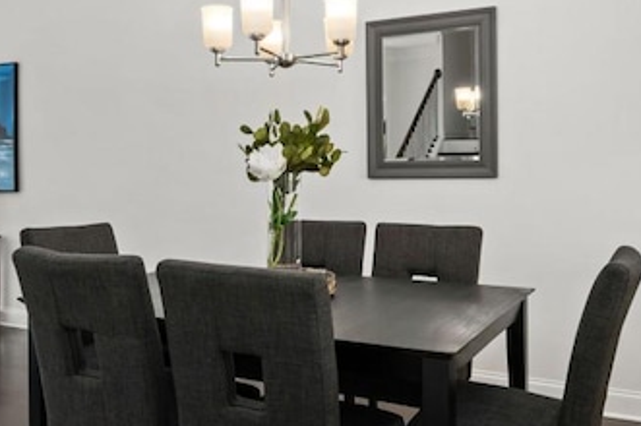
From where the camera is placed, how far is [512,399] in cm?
219

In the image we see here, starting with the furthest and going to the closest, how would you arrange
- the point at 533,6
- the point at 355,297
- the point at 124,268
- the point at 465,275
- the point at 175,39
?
the point at 175,39
the point at 533,6
the point at 465,275
the point at 355,297
the point at 124,268

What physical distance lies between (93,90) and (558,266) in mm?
3286

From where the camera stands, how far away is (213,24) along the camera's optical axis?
2.83m

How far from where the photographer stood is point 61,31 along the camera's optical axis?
530 centimetres

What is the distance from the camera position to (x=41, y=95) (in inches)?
213

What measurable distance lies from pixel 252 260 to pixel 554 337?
1790 millimetres

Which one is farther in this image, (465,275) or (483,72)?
(483,72)

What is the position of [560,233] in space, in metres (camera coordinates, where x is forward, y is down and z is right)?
(3.64, 0.10, 1.17)

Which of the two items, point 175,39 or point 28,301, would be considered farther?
point 175,39

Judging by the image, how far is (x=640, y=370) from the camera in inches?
137

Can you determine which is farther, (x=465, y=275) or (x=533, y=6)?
(x=533, y=6)

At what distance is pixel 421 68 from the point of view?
3.95m

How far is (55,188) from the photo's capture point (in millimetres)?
5358

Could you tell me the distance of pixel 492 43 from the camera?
3.75 metres

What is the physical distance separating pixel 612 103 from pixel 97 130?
3321 mm

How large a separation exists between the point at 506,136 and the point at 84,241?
208 cm

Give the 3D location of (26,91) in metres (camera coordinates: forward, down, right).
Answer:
(5.48, -0.87, -2.13)

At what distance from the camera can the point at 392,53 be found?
4.03 metres

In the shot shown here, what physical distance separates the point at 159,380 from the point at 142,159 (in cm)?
314

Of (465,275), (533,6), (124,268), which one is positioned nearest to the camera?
(124,268)

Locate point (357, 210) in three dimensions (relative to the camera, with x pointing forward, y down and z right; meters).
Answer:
(4.18, -0.01, 0.21)

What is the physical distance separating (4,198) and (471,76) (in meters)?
3.67
